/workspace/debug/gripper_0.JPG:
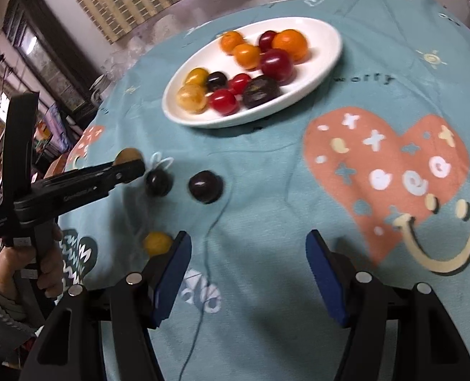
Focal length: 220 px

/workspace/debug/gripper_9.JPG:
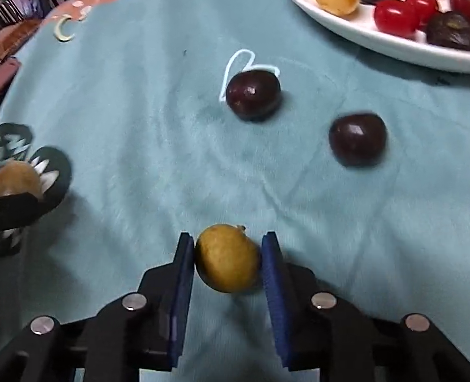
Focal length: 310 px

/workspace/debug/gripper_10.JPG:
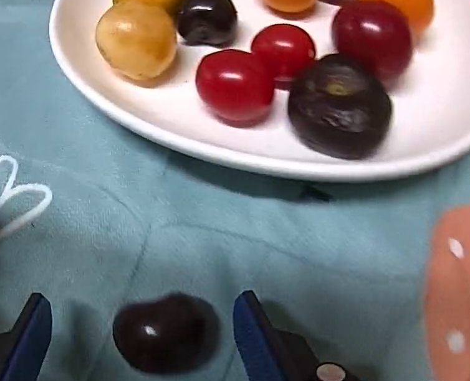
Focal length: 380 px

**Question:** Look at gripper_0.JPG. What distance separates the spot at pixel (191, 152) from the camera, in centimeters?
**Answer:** 25.2

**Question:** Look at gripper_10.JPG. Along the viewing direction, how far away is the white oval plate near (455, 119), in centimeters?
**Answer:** 15.3

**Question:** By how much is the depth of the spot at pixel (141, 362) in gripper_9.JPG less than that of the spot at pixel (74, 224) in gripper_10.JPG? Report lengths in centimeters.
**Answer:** 8.2

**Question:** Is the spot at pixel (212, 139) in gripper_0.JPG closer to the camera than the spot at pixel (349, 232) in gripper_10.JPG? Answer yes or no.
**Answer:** no

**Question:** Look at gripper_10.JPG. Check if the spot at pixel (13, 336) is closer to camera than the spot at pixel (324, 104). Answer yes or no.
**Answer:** yes

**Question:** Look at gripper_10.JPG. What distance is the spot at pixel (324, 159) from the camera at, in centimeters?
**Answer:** 15.3

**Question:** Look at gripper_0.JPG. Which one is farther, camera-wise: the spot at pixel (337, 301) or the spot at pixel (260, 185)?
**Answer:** spot at pixel (260, 185)

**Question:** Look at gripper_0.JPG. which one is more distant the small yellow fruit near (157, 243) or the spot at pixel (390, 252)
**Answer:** small yellow fruit near (157, 243)

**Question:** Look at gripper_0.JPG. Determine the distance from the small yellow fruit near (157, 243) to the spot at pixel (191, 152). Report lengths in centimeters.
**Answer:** 11.4

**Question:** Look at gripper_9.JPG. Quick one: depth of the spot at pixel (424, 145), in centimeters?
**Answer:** 14.8

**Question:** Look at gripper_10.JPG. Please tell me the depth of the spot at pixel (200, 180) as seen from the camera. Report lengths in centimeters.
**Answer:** 15.8

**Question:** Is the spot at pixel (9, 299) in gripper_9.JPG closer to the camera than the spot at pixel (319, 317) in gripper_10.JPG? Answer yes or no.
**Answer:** no

